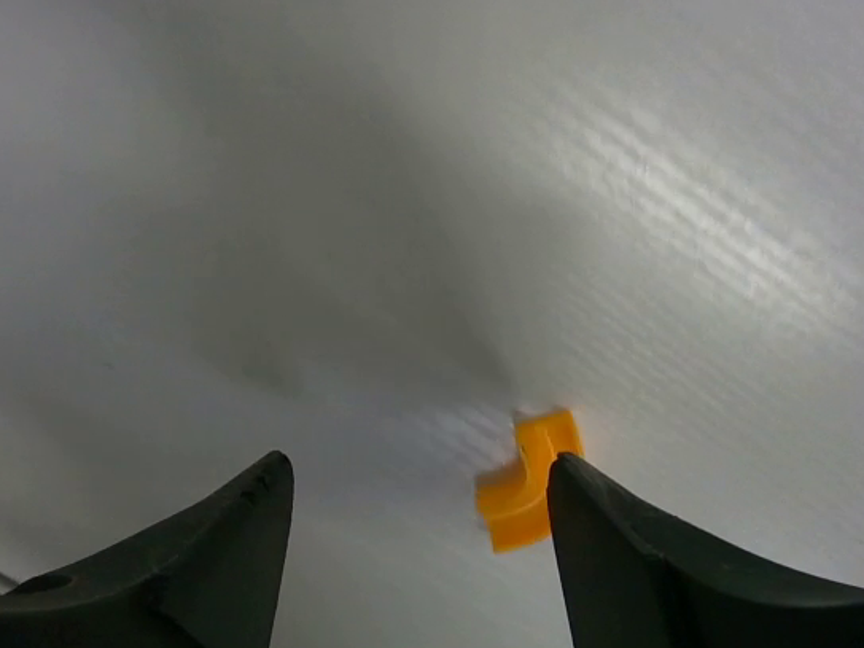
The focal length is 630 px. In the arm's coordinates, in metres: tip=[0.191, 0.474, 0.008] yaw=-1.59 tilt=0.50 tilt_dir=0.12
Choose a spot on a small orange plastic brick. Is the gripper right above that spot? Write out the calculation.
Small orange plastic brick: pixel (513, 492)
Going straight down, the gripper lands at: (425, 431)
Offset right in the image ≈ 0.023 m
Offset up in the image ≈ -0.018 m
Image right, in the arm's axes = (cos(yaw), sin(yaw)) = (cos(-1.59), sin(-1.59)) = (-0.019, -1.000)
Image up, in the arm's axes = (-sin(yaw), cos(yaw)) = (1.000, -0.019)
Move = offset right × image right + offset up × image up = 0.023 × (-0.019, -1.000) + (-0.018) × (1.000, -0.019) = (-0.018, -0.023) m
New position = tip + move = (0.191, 0.474) + (-0.018, -0.023) = (0.173, 0.451) m
Distance to move = √((-0.018)² + (-0.023)²) = 0.029 m
Lined up (within 0.02 m)? 0.029 ≥ 0.02, so no
